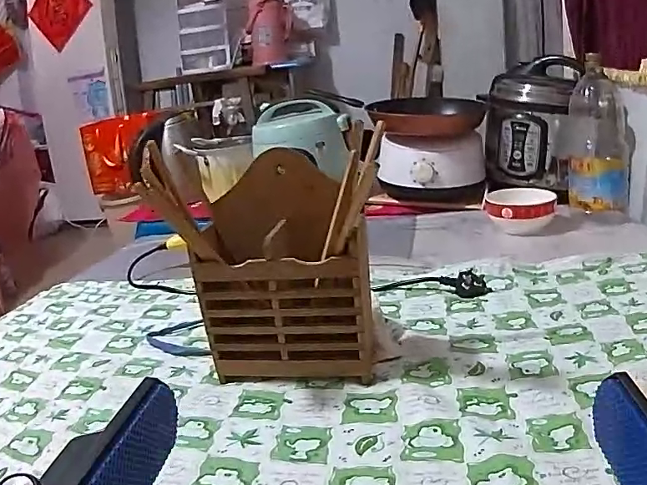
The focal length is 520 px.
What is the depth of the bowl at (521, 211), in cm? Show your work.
Physical size: about 11.4 cm
Edge pixels: (484, 211), (554, 211)
Apparent size = 554 - 484 = 70 px
Distance = focal length * physical size / apparent size = 520 * 11.4 / 70 = 84.7 cm
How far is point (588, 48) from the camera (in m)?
1.058
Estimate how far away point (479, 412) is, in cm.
37.5
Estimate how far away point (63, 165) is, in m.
2.407
